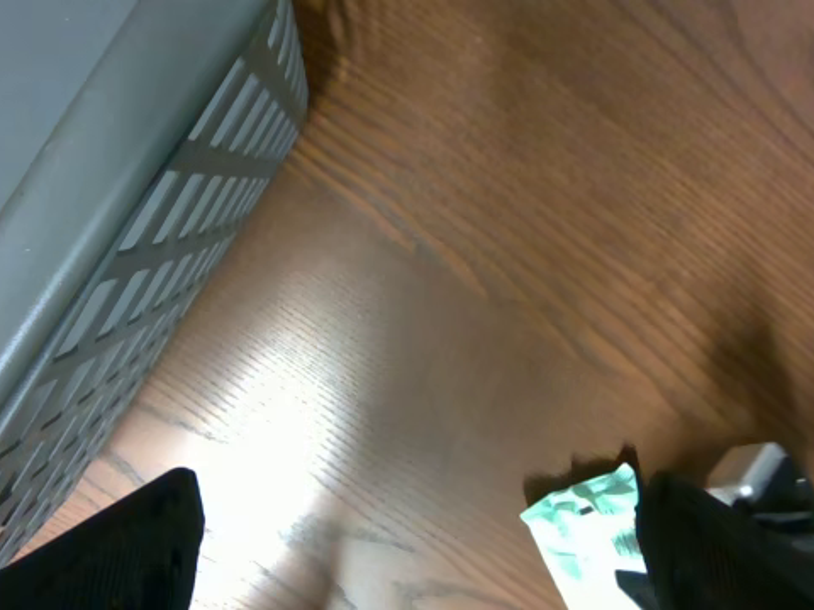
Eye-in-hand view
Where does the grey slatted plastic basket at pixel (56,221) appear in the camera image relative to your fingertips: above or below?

above

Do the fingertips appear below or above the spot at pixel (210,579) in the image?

above

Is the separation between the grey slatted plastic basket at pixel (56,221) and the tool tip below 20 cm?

yes

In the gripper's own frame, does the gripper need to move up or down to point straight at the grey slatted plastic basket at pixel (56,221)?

up

